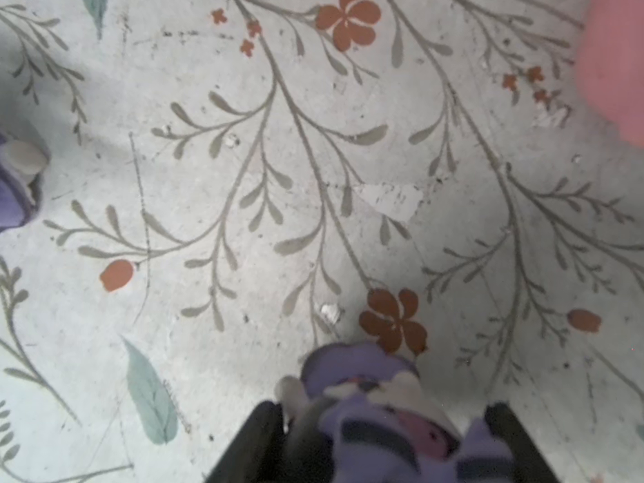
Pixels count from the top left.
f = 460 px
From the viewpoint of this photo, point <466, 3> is 10 cm away.
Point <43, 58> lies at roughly 13 cm from the camera.
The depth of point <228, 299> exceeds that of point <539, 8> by 4 cm.
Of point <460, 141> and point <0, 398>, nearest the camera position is point <460, 141>.
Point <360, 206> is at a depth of 12 cm.
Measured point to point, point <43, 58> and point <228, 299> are 8 cm apart.
